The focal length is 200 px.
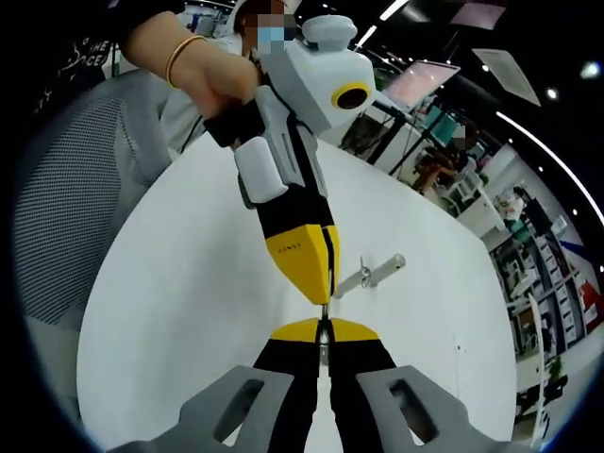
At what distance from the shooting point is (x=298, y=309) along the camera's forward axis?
213 mm

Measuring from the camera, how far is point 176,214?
0.21 m

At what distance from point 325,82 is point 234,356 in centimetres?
23.3

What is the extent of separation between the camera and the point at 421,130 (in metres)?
1.43

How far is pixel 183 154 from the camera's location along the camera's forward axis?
0.27 metres

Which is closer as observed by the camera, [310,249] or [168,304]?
[310,249]

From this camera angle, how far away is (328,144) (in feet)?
1.63

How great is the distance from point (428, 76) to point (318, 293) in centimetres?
68.8

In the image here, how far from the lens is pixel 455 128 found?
3.985 ft

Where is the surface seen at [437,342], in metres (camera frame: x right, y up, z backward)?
(0.217, -0.198, -0.264)

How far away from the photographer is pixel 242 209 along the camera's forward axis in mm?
259

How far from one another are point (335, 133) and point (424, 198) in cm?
147.3

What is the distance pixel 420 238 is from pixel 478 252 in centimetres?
48.6

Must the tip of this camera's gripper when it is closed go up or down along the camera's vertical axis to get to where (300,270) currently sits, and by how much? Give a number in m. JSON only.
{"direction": "up", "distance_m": 0.040}

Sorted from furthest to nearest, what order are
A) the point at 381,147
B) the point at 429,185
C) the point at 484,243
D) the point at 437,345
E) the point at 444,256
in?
1. the point at 484,243
2. the point at 429,185
3. the point at 381,147
4. the point at 444,256
5. the point at 437,345

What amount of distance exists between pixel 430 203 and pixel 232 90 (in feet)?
2.22

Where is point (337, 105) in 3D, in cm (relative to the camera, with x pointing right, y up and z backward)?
(1.6, 8.7, -12.0)

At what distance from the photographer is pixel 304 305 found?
218mm

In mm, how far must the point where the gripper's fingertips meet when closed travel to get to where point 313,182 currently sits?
97

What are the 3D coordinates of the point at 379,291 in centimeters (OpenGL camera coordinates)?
(9.7, -9.1, -27.9)

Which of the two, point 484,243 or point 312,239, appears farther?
point 484,243

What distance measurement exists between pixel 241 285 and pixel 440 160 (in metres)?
2.25

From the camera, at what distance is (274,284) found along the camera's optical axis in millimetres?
218

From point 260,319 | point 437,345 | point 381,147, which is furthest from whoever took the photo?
point 381,147

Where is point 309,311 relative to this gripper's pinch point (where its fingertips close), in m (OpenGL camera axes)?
(-0.011, -0.031, -0.090)

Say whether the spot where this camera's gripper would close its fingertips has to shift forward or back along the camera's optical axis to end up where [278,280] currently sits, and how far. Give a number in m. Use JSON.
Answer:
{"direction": "forward", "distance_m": 0.097}

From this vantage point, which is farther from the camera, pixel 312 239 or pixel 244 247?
pixel 244 247
